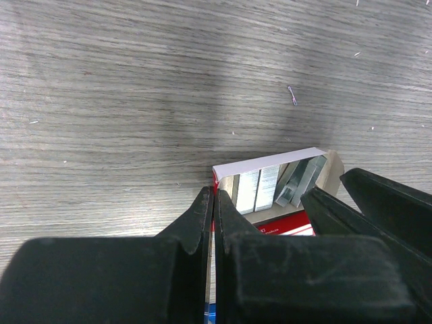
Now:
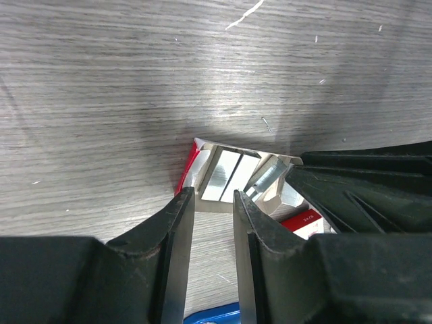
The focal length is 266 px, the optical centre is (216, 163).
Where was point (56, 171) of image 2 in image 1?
[57, 112]
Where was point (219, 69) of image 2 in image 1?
[249, 20]
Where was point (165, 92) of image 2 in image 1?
[187, 37]
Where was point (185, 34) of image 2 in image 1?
out of view
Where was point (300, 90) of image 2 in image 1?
[332, 61]
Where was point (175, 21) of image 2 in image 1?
out of view
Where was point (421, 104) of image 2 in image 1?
out of view
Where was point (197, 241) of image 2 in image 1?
hidden
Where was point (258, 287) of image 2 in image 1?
on the gripper
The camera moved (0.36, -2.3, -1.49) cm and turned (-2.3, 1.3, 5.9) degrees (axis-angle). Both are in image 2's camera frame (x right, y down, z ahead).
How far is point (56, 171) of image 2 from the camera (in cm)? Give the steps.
In image 1: (57, 112)
Lens distortion: small
Without the rotation = (57, 112) rotated by (2.3, -1.3, -5.9) degrees = (42, 117)
Shift in y = 117 − 171 = -54 px
Pixels from centre = 117 − 163 = -46 px
Depth = (focal length × move down − pixels from centre × move ahead) ÷ shift = (266 × (-2.3) − (-46) × (-1.49)) ÷ (-54) = (-611.8 − 68.54) ÷ (-54) = -680.34 ÷ (-54) = 12.6 cm
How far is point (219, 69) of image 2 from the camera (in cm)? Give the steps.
In image 1: (249, 20)
Lens distortion: small
Without the rotation = (249, 20) rotated by (2.3, -1.3, -5.9) degrees = (228, 4)
Shift in y = 4 − 69 = -65 px
Pixels from centre = 4 − 163 = -159 px
Depth = (focal length × move down − pixels from centre × move ahead) ÷ shift = (266 × (-2.3) − (-159) × (-1.49)) ÷ (-65) = (-611.8 − 236.91) ÷ (-65) = -848.71 ÷ (-65) = 13.1 cm
